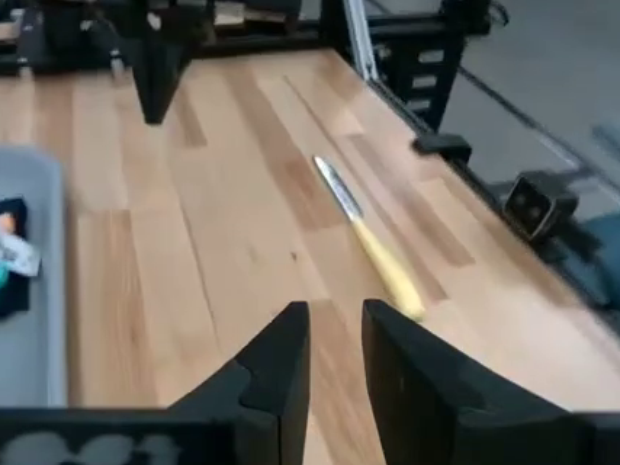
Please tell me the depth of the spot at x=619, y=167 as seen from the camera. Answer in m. 2.108 metres.
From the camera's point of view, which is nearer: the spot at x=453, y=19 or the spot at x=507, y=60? The spot at x=453, y=19.
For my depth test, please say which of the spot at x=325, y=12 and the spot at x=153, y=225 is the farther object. The spot at x=325, y=12.
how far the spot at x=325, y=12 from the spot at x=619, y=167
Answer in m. 1.965 metres.
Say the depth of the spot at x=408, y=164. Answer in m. 0.497 metres.
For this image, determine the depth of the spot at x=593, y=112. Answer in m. 2.478 metres.
